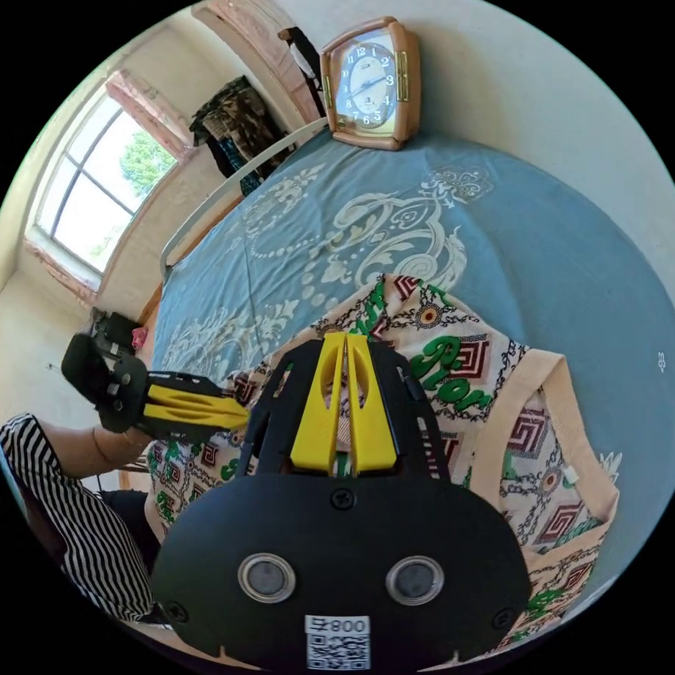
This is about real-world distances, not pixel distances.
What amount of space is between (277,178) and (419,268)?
70.6 centimetres

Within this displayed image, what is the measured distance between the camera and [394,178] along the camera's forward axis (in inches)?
12.97

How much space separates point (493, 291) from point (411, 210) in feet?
0.609

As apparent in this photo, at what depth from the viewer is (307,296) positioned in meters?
0.295

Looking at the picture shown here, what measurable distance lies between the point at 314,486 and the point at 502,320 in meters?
0.221

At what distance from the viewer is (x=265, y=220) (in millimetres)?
478

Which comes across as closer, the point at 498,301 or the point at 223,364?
the point at 498,301

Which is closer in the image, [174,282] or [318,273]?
[318,273]

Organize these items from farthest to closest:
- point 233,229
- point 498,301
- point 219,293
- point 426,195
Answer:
point 233,229, point 219,293, point 426,195, point 498,301

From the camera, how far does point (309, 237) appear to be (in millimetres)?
356

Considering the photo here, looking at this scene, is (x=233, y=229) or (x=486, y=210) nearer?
(x=486, y=210)

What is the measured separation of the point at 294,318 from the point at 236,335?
124 millimetres

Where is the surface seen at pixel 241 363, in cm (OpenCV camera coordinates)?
(-15.0, 4.0, 29.9)

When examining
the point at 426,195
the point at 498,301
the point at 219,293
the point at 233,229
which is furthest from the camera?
the point at 233,229

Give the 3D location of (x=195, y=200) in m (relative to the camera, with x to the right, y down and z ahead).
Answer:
(-2.051, -1.971, 2.150)

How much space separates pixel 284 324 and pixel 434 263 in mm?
219

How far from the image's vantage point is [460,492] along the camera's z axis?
4.3cm

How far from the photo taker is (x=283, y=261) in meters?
0.358

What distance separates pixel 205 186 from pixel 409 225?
328.9cm

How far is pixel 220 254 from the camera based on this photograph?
0.519m

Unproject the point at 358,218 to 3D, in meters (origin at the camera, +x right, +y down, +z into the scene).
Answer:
(0.035, -0.205, 0.320)

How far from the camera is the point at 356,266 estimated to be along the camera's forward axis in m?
0.279

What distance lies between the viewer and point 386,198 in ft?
1.032
